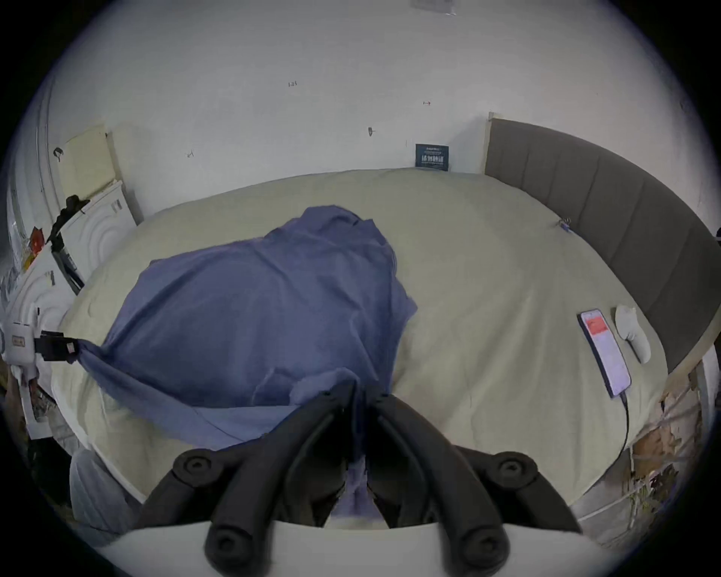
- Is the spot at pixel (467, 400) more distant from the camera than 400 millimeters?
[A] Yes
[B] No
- B
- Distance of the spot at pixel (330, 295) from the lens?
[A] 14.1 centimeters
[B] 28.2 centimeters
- B
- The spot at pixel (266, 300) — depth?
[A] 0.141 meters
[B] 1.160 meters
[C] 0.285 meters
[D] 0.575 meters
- C
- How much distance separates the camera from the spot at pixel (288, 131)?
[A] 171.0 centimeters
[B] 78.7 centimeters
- B
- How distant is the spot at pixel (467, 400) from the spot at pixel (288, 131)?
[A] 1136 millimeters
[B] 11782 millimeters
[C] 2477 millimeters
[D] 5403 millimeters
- A
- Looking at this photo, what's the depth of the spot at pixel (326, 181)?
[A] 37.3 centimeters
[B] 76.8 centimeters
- B
